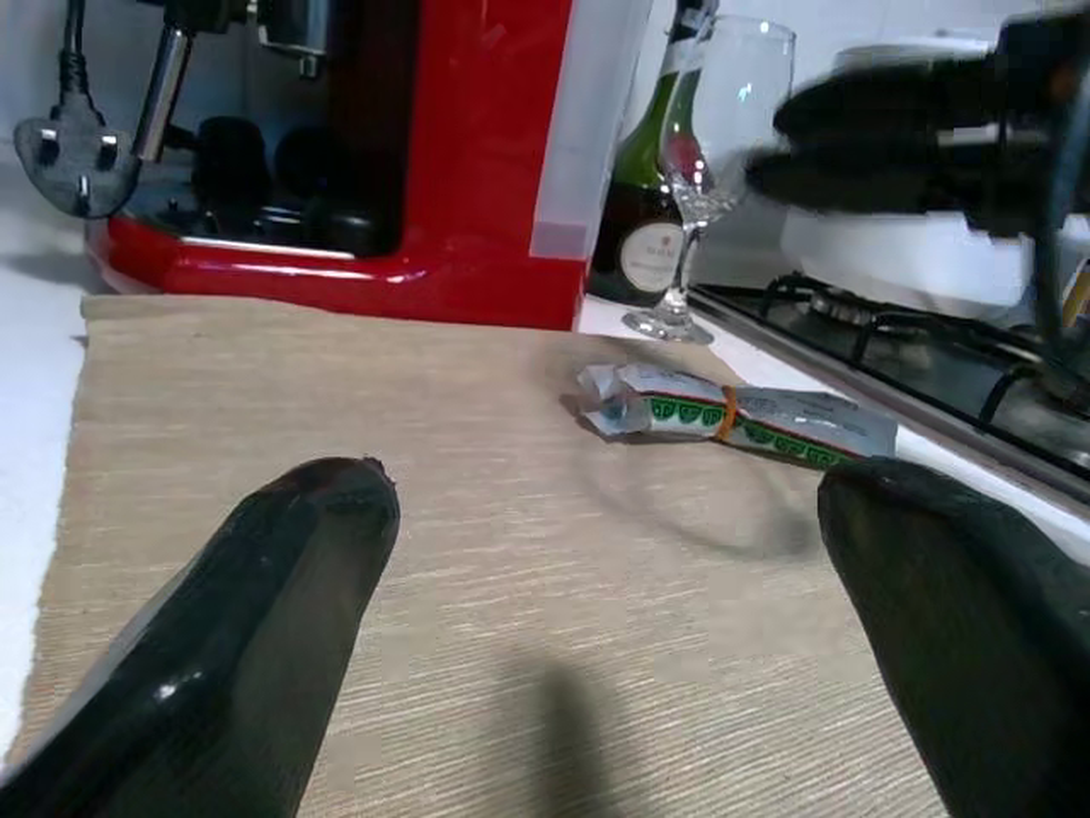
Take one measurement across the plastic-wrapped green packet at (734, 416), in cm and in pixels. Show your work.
Physical size ≈ 13.5 cm
Edges: (584, 394), (894, 440)
Size in the image = √((894 - 584)² + (440 - 394)²) = 313 px
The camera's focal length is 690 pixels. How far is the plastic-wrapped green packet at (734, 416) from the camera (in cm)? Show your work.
Distance = focal length × physical size / size in the image = 690 × 13.5 / 313 = 29.8 cm
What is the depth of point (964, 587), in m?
0.069
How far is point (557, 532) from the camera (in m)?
0.216
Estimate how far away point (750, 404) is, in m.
0.301
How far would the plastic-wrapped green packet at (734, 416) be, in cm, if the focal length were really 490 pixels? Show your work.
Distance = focal length × physical size / size in the image = 490 × 13.5 / 313 = 21.1 cm
